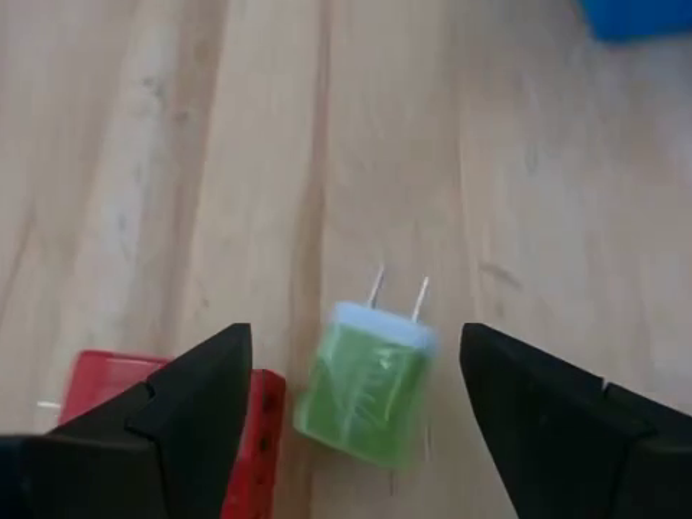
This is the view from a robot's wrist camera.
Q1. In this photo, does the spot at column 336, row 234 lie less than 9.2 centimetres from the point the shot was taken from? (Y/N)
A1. N

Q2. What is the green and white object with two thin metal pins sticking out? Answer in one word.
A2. Charger

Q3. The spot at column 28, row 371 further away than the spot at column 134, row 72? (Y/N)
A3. N

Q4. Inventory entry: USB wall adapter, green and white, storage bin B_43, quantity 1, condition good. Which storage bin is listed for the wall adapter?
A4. The wall adapter is listed in storage bin B_43.

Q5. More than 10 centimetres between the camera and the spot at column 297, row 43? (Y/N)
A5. Y

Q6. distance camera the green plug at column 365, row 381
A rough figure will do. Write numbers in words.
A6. eleven centimetres

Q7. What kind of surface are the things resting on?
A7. A light wooden surface

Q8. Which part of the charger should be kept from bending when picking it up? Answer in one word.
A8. Prongs

